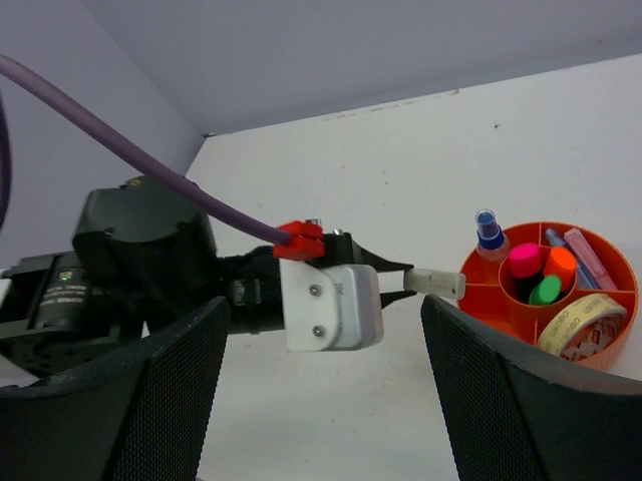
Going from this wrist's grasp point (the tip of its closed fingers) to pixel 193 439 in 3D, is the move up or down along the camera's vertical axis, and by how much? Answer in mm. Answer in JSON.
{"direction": "down", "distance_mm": 35}

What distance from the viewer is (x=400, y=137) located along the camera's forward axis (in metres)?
0.70

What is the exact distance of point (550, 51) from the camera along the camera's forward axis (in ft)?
2.08

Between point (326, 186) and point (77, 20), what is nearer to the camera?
point (326, 186)

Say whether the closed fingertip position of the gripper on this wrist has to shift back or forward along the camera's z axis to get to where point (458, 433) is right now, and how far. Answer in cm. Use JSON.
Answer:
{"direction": "back", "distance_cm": 4.2}

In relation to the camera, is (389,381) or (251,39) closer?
(389,381)

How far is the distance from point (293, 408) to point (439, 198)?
0.36m

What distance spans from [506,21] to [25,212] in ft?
3.00

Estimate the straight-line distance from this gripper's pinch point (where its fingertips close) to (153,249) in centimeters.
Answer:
10.1

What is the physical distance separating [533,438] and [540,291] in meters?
0.29

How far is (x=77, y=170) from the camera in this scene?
2.696 ft

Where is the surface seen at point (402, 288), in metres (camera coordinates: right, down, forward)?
(0.067, 0.037, 0.358)

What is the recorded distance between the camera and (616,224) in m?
0.45

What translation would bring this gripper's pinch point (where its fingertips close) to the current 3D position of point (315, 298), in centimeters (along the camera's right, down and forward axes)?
(-0.5, 0.7, 4.3)

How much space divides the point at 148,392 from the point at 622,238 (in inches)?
20.35

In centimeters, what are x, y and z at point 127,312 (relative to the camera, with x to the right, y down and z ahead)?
(-12.7, 4.1, 24.7)

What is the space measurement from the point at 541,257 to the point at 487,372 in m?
0.31

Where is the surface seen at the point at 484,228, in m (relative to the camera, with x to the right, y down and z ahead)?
(0.140, -0.016, 0.355)

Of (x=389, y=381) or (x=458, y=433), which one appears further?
(x=389, y=381)

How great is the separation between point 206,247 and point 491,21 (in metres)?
0.62

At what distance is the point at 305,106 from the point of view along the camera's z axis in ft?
2.92

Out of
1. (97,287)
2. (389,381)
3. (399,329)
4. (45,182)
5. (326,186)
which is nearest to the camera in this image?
(97,287)

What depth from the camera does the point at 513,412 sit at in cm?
7.6

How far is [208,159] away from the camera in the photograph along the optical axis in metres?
0.98

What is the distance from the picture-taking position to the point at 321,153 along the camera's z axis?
2.561ft

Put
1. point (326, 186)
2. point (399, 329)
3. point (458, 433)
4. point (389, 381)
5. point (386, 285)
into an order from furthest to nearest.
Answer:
point (326, 186) → point (399, 329) → point (389, 381) → point (386, 285) → point (458, 433)

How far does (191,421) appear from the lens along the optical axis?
0.351 feet
